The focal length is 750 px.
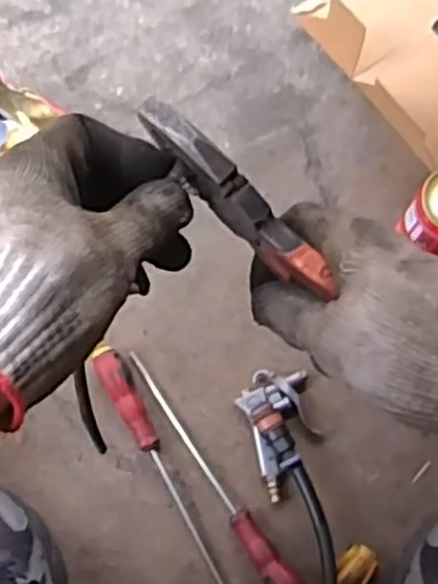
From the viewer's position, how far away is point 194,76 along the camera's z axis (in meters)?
0.959

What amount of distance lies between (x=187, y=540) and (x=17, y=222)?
0.528 metres

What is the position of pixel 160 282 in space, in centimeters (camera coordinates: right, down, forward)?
(-6.3, -0.9, 82.4)

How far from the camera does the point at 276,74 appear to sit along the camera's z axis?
0.964 meters

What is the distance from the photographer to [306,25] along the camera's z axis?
0.953 meters

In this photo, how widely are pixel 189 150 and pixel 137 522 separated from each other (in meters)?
0.510

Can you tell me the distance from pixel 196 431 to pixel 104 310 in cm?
50.0

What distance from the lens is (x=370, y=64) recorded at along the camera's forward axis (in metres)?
0.924

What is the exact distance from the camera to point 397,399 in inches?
12.10

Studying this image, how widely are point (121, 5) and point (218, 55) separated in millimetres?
155

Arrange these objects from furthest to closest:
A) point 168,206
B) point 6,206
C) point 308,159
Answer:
point 308,159 > point 168,206 > point 6,206

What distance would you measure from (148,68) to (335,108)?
0.235m

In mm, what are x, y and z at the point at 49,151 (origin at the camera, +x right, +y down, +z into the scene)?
(-69, -57, 314)

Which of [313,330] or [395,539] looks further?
[395,539]

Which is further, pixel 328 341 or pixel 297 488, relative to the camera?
pixel 297 488

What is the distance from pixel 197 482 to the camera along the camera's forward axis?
759 millimetres

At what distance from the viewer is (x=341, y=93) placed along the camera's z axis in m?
0.951

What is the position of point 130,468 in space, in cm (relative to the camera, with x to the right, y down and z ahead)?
(-9.2, 18.3, 76.2)

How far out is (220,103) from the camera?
0.939 metres

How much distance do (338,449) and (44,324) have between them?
548 millimetres

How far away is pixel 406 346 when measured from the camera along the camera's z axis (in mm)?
304

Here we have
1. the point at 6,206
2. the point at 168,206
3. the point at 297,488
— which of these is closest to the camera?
the point at 6,206

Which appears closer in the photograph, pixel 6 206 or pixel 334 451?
pixel 6 206
